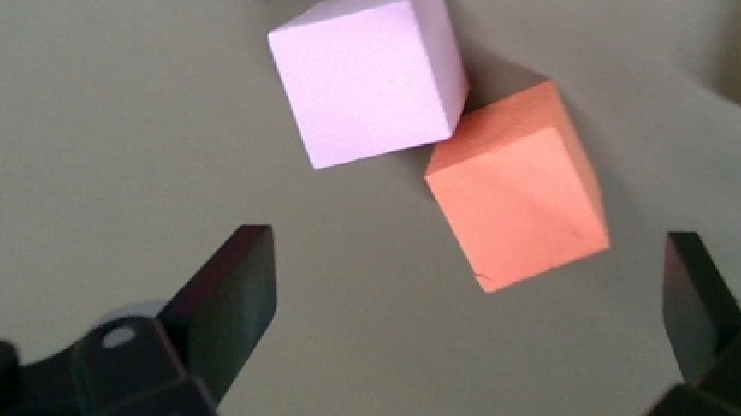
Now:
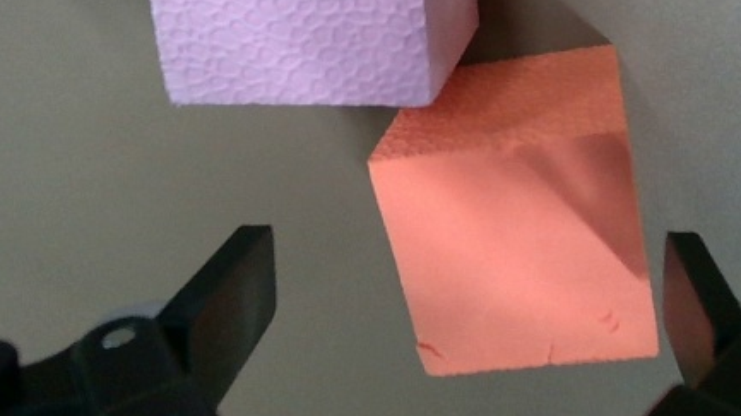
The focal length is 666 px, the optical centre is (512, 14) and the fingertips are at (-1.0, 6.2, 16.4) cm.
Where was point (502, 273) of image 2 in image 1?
[512, 220]
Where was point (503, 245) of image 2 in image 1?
[509, 204]
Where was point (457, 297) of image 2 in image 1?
[491, 241]
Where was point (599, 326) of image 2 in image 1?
[572, 238]
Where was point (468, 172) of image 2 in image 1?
[480, 168]
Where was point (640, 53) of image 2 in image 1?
[568, 80]
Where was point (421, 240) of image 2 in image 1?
[464, 212]
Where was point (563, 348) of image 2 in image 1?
[556, 256]
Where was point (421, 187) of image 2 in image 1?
[457, 183]
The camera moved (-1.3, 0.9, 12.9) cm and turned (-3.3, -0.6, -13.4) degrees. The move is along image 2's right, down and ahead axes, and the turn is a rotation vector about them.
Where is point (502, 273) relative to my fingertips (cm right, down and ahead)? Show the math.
Match in image 1: (512, 220)
Lens distortion: small
Corrected for the turn = (512, 220) rotated by (3.3, 0.6, 13.4) degrees = (476, 174)
Disparity in y = 174 - 273 = -99 px
Pixels from centre = 174 - 14 = 160 px
Depth = (focal length × move down - pixels from centre × move ahead) / disparity = (666 × 0.9 - 160 × 12.9) / (-99) = (599.4 - 2064) / (-99) = -1464.6 / (-99) = 14.8 cm
Right of the camera = (x - centre x) × depth / focal length = (502 - 512) × 14.8 / 666 = -0.2 cm
Down from the camera = (y - centre y) × depth / focal length = (273 - 14) × 14.8 / 666 = 5.8 cm
From the fingertips = (right, down, depth) - fingertips = (-0.2, 5.8, 14.8) - (-1.0, 6.2, 16.4) = (0.8, -0.4, -1.6) cm
Would closing now pinch that exact spot? yes
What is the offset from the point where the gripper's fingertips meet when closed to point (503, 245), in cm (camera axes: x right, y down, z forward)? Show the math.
Match in image 1: (509, 204)
Lens distortion: small
Corrected for the turn = (509, 204) rotated by (3.3, 0.6, 13.4) degrees = (477, 158)
Disparity in y = 158 - 245 = -87 px
Pixels from centre = 158 - 14 = 144 px
Depth = (focal length × move down - pixels from centre × move ahead) / disparity = (666 × 0.9 - 144 × 12.9) / (-87) = (599.4 - 1857.6) / (-87) = -1258.2 / (-87) = 14.5 cm
Right of the camera = (x - centre x) × depth / focal length = (503 - 512) × 14.5 / 666 = -0.2 cm
Down from the camera = (y - centre y) × depth / focal length = (245 - 14) × 14.5 / 666 = 5.0 cm
From the fingertips = (right, down, depth) - fingertips = (-0.2, 5.0, 14.5) - (-1.0, 6.2, 16.4) = (0.8, -1.2, -1.9) cm
Would closing now pinch that exact spot? maybe
